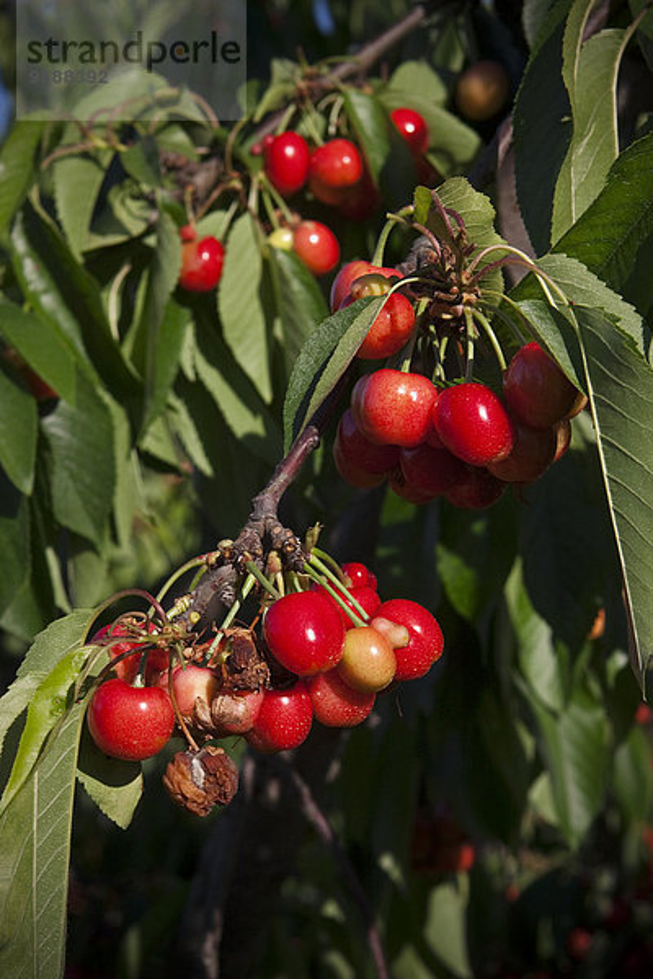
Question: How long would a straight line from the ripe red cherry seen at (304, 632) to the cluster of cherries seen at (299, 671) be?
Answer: 1.3 cm

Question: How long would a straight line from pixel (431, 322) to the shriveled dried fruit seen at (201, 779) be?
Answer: 14.9 cm

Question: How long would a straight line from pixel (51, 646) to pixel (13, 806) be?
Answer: 4.7 cm

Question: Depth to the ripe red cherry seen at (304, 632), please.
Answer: 39.5 cm

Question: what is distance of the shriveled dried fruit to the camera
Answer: 40.8 cm

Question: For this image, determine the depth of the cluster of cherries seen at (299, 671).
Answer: 40.2 cm

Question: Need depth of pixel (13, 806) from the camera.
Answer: 40.4 cm

